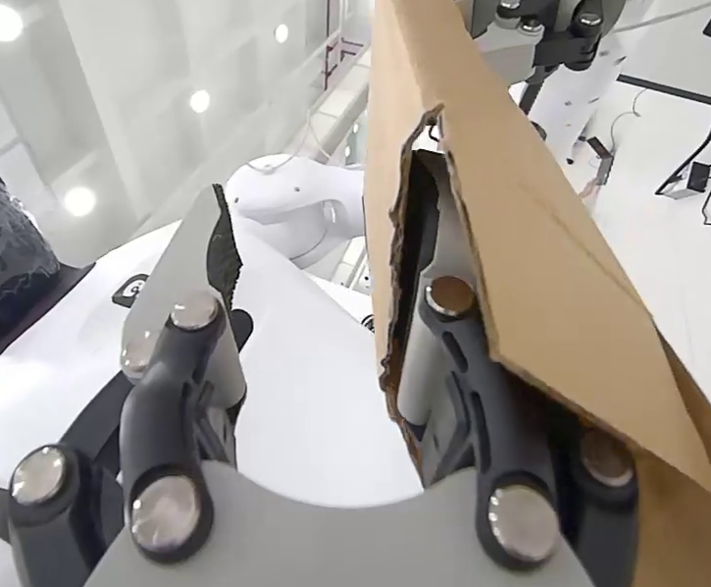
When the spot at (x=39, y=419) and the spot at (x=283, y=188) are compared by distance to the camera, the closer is the spot at (x=39, y=419).
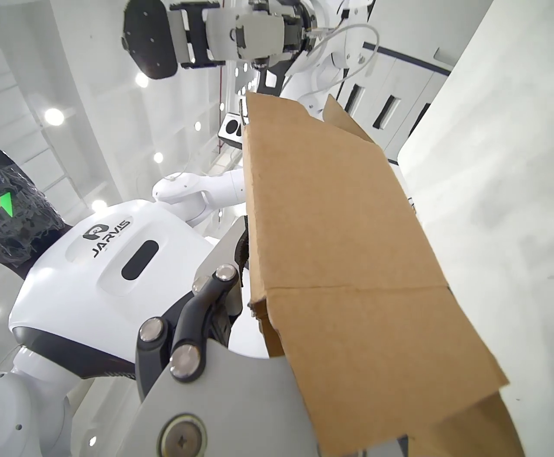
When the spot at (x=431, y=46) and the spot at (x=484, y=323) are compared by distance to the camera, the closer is the spot at (x=484, y=323).
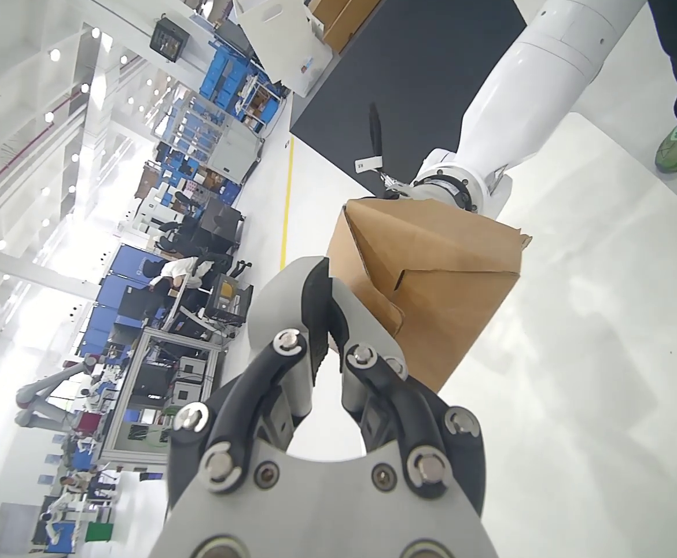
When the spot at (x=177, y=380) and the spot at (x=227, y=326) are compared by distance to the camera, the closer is the spot at (x=177, y=380).
